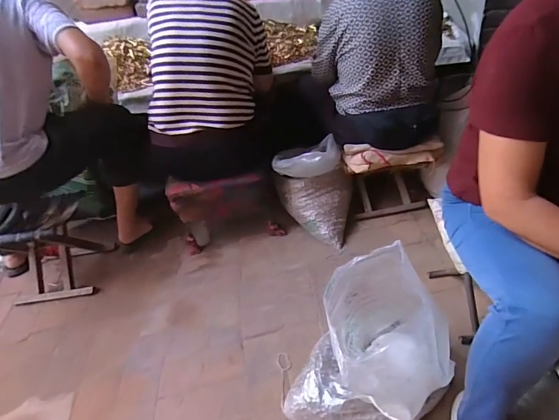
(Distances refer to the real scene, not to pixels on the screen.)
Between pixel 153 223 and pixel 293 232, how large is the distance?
576 millimetres

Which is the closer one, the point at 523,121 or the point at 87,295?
the point at 523,121

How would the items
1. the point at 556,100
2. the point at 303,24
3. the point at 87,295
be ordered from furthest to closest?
1. the point at 303,24
2. the point at 87,295
3. the point at 556,100

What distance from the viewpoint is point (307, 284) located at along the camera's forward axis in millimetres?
1218

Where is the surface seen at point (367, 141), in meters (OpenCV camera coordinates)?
(0.298, -0.226, 1.203)

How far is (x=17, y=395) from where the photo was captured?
1040mm

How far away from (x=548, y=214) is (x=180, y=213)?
3.537 feet

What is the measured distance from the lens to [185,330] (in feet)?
3.75

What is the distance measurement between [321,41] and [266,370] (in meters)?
0.98

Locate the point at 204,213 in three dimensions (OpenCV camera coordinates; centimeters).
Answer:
(-25.4, 1.1, 131.6)

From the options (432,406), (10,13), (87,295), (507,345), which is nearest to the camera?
(507,345)

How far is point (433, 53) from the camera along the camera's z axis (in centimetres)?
115.3

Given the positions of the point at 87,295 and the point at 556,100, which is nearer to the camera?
the point at 556,100

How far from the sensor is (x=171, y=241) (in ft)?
4.86

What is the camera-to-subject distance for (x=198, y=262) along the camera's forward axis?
1350mm

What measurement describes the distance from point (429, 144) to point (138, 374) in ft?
3.69

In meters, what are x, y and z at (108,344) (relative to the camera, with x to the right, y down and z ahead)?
(-0.498, 0.398, 1.148)

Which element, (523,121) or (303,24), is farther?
(303,24)

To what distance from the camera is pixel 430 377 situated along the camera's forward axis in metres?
0.71

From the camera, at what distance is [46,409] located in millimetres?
994

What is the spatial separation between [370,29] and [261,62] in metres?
0.38

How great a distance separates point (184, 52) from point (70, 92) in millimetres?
467

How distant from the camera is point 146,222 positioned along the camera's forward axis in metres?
1.52
